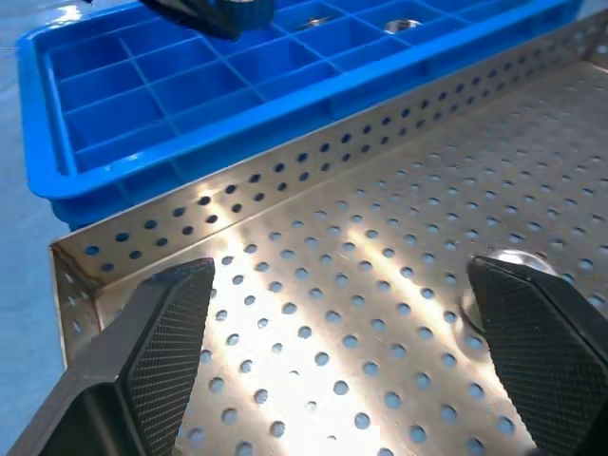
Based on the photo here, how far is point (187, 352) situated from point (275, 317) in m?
0.110

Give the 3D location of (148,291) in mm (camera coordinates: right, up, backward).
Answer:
(-30, -13, -75)

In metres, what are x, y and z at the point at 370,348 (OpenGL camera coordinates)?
(0.034, -0.057, -0.174)

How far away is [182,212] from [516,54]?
25.8 cm

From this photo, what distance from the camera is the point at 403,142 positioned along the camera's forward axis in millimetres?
264

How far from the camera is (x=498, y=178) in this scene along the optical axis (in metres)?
0.239

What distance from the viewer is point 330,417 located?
15.6 centimetres

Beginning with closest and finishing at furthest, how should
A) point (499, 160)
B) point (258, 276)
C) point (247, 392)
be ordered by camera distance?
point (247, 392), point (258, 276), point (499, 160)

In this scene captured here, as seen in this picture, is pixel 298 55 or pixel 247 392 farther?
pixel 298 55

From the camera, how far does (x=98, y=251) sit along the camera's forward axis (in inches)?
7.55

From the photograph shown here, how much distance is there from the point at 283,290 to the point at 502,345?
4.93 inches

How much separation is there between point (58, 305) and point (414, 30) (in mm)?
300

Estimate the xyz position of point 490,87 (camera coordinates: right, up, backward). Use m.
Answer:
(0.144, 0.103, -0.277)

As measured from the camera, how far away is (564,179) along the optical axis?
234 mm

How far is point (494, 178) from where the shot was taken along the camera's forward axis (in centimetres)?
24.0

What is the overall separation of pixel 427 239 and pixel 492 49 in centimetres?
15.8

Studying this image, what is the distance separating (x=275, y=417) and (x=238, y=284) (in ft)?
0.230

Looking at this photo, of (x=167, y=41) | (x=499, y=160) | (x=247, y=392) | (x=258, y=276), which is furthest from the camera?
(x=167, y=41)

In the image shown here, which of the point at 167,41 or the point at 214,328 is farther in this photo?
the point at 167,41

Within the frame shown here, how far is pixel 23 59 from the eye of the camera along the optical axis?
0.880 feet

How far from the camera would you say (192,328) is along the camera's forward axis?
0.272 feet

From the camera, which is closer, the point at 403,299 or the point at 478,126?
the point at 403,299

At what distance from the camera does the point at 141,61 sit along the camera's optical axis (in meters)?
0.295
